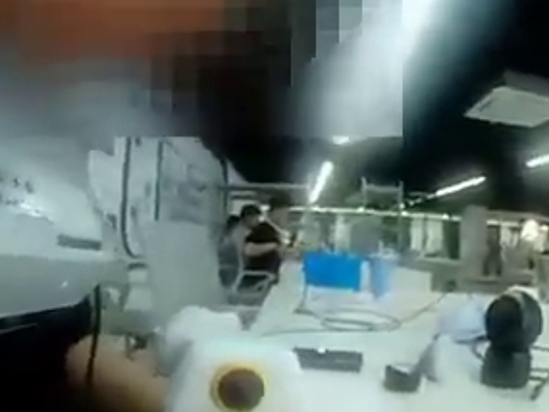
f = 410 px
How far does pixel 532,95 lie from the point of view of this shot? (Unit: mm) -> It's about 3118 millimetres away.
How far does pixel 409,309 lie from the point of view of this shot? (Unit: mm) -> It's about 1163 millimetres away.
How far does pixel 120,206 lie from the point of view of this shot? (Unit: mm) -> It's about 2820 millimetres away.
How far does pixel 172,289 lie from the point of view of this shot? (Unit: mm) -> It's about 1243 millimetres away.
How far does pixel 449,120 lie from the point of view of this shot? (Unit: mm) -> It's about 4461 millimetres away.
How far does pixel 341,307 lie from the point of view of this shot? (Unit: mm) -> It's about 1116 millimetres away.
